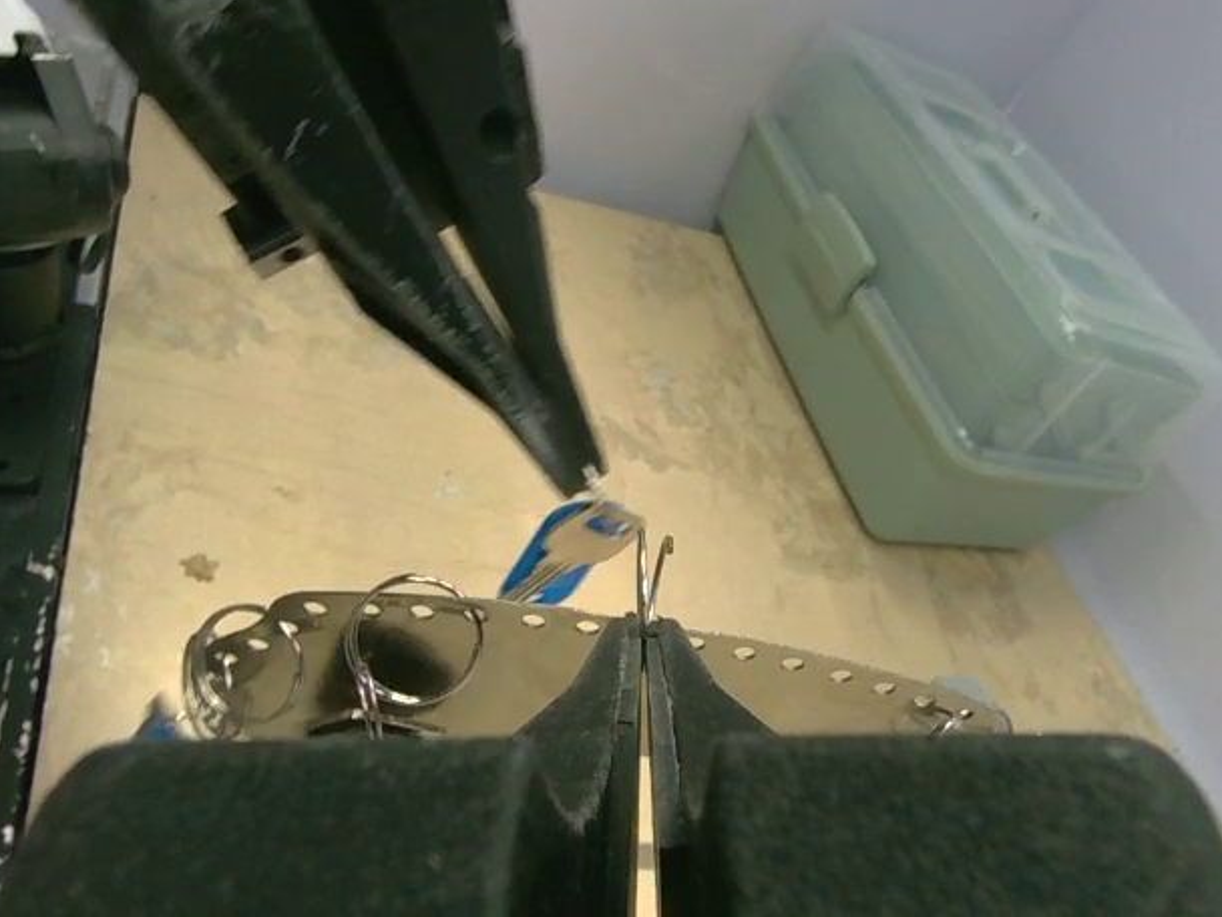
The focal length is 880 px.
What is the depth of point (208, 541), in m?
0.42
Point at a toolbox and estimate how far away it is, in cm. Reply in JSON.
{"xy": [1005, 373], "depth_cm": 54.6}
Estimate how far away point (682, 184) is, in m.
0.84
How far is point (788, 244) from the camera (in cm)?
73.5
